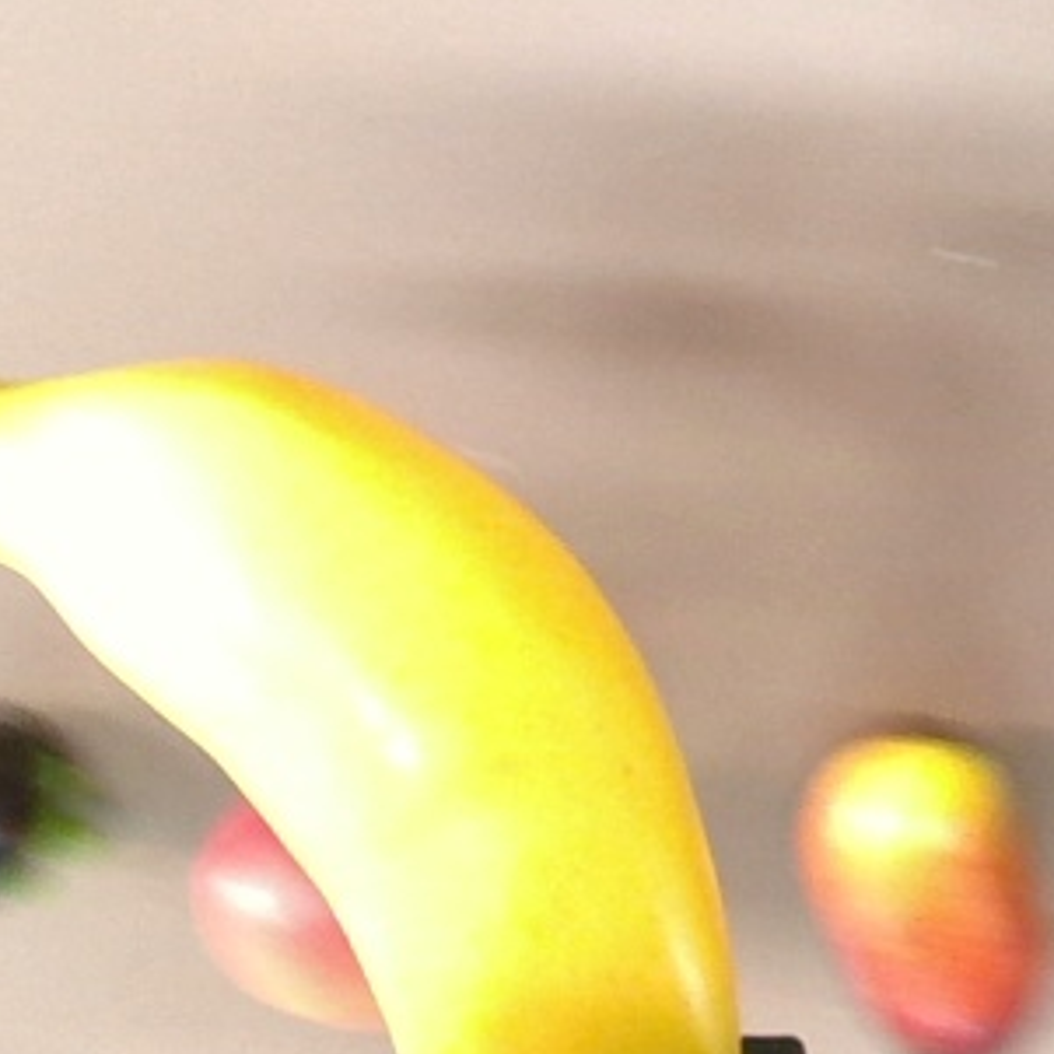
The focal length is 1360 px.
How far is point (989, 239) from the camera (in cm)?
35.7
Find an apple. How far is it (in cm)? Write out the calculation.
Position in the image: (271, 933)
Opposite edges: (204, 846), (351, 1029)
Apparent size = sqrt((351 - 204)^2 + (1029 - 846)^2) = 235 px
Actual size: about 7.4 cm
Distance = focal length * actual size / apparent size = 1360 * 7.4 / 235 = 42.8 cm
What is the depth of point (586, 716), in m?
0.13
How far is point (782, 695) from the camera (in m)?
0.43
